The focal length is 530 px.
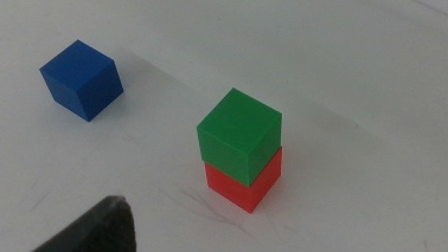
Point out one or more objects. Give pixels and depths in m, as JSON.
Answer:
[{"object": "red cube", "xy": [247, 195], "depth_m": 0.468}, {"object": "green cube", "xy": [239, 129], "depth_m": 0.425}, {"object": "blue cube", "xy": [81, 79], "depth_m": 0.520}]

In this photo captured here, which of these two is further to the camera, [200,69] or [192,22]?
[192,22]

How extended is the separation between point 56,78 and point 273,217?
0.799 feet

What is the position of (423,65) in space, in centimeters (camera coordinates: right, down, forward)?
(22.6, -6.8, 59.1)

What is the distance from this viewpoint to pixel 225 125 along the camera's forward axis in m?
0.427

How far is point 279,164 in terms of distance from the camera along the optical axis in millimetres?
488

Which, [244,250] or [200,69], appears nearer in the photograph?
[244,250]

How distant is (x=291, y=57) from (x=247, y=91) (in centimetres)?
7.1

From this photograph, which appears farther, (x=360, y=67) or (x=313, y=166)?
(x=360, y=67)

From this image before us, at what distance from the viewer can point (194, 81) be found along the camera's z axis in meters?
0.586

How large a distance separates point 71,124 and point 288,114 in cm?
22.1

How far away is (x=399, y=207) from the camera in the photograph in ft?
1.605

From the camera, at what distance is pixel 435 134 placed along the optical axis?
0.536m

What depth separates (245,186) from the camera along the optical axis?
17.90 inches

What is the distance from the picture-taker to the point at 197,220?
488 millimetres

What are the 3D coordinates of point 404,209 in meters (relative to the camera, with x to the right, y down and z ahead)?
(0.166, 0.076, 0.488)

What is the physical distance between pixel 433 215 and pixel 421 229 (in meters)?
0.018

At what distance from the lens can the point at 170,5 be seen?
2.162ft
